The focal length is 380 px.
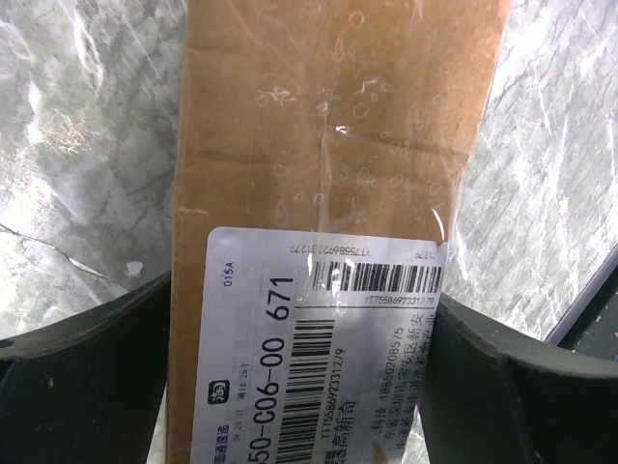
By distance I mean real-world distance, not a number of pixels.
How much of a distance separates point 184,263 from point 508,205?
194 millimetres

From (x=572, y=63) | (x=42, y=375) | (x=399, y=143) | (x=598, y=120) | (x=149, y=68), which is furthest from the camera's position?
(x=598, y=120)

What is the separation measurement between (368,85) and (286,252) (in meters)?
0.043

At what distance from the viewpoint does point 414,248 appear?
0.099 metres

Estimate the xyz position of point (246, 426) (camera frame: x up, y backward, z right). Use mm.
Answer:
(-50, -98, -16)

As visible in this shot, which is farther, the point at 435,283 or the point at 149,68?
the point at 149,68

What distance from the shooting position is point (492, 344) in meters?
0.078

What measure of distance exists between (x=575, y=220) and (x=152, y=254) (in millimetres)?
254

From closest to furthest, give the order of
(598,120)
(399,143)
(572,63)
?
(399,143), (572,63), (598,120)

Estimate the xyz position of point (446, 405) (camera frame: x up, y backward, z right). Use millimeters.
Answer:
(-44, -96, 35)

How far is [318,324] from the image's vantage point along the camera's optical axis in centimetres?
9.6

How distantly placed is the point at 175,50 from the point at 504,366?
13.5 centimetres

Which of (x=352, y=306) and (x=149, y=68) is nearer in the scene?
(x=352, y=306)

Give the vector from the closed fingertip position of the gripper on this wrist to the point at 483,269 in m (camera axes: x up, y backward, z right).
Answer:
(-0.003, -0.072, 0.109)

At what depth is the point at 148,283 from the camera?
0.123 m

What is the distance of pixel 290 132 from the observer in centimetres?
8.3

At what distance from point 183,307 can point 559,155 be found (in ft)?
0.752

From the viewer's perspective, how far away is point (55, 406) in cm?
7.1

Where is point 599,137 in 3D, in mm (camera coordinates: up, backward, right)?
(59, -228, 178)

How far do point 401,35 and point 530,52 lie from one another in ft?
0.485

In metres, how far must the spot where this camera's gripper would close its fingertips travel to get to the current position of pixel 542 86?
0.170

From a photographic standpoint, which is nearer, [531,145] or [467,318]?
[467,318]

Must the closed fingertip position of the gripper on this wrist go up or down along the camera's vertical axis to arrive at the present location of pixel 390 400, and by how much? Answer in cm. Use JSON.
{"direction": "down", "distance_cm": 3.0}

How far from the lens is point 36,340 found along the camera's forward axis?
0.255 ft

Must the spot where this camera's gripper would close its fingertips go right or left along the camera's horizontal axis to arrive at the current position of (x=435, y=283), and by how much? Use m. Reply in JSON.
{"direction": "right", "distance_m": 0.041}

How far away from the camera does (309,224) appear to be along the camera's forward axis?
8.9 centimetres

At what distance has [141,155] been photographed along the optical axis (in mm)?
136
